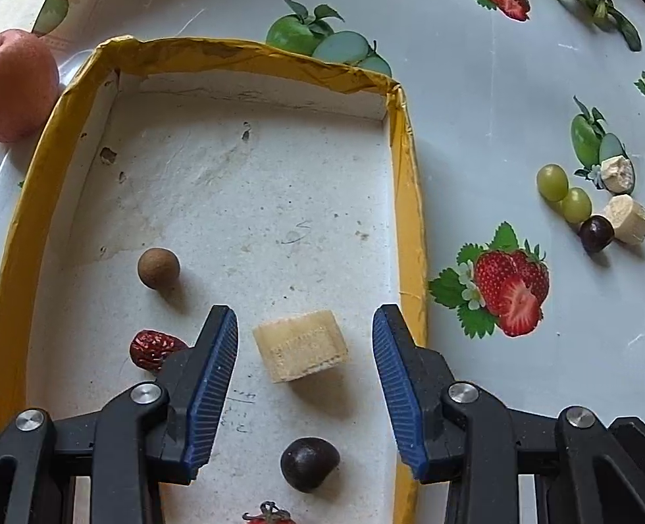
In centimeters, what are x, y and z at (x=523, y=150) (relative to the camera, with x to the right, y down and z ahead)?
(15.1, -7.9, 26.7)

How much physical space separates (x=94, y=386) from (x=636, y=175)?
0.445 metres

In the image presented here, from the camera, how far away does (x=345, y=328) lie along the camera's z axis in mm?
209

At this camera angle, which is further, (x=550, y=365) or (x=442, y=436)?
(x=550, y=365)

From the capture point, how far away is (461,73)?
266 millimetres

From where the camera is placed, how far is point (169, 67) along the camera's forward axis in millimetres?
207

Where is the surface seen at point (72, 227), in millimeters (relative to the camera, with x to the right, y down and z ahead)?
(-139, -16, 195)

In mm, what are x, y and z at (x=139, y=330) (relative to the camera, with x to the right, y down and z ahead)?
(-92, 37, 190)

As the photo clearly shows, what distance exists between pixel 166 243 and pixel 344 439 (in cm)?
13.8

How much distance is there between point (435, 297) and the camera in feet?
0.744

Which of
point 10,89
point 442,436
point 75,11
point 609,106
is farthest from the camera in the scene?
point 609,106

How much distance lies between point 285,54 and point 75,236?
159 mm

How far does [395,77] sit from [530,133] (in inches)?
4.52

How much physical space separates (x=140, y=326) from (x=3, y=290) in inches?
2.87

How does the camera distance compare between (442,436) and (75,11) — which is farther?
(75,11)

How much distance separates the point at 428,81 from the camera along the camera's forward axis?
0.859 ft

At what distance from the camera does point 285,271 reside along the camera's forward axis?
21.4cm

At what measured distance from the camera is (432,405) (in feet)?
0.256

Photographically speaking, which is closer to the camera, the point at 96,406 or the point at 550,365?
the point at 96,406

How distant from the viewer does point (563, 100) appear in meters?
0.281

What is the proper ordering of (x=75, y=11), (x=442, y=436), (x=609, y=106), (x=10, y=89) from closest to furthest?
1. (x=442, y=436)
2. (x=10, y=89)
3. (x=75, y=11)
4. (x=609, y=106)

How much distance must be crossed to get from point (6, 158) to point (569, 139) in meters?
0.424

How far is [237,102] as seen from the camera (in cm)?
23.5
